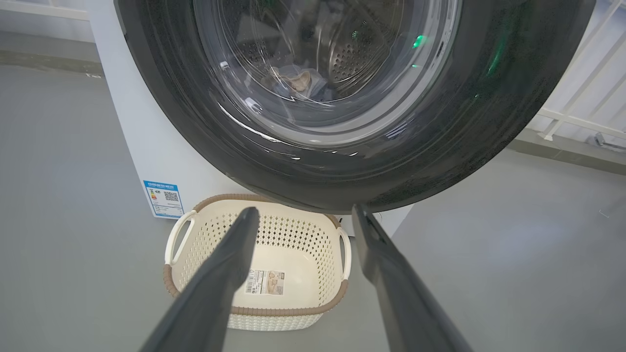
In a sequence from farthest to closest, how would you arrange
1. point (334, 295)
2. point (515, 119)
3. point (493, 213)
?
point (493, 213)
point (334, 295)
point (515, 119)

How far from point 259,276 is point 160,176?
278 millimetres

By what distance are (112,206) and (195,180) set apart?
0.854 ft

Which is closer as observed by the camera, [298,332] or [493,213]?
[298,332]

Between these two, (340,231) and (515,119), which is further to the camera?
(340,231)

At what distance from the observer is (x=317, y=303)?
448 millimetres

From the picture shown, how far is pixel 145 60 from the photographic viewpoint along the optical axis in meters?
0.29

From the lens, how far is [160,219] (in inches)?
21.57

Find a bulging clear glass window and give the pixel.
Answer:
[440,146]

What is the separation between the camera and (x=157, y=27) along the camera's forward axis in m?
0.28

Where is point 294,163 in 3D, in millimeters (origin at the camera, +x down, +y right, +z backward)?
(-10, -27, -374)

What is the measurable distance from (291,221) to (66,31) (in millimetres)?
1138

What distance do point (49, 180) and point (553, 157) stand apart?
190.2cm

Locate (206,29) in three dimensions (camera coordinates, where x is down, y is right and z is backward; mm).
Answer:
(-190, -141, -315)

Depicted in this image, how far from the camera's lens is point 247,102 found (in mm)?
363

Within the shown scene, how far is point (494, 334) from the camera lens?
18.36 inches

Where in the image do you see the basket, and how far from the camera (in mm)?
(283, 311), 312 mm

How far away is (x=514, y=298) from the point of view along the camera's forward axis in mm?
542

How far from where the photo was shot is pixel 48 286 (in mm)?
392
